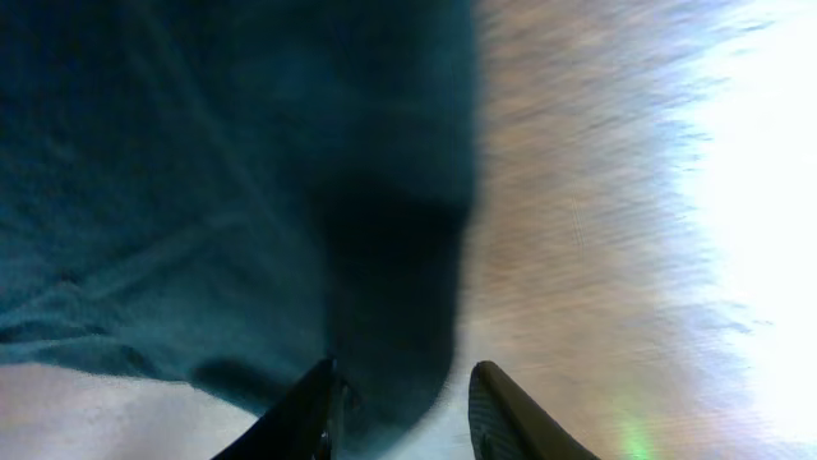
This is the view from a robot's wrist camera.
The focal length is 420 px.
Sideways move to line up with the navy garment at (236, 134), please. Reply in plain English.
1.3 inches left, more or less.

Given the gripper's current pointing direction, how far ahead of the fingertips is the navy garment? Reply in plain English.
Approx. 0.5 inches.

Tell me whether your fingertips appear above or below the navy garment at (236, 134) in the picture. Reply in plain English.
In the picture, the fingertips are below the navy garment at (236, 134).

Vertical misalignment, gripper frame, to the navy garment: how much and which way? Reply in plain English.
Just 2.1 inches up.

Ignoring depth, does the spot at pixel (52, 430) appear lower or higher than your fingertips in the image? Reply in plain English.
In the image, the spot at pixel (52, 430) appears lower than the fingertips.

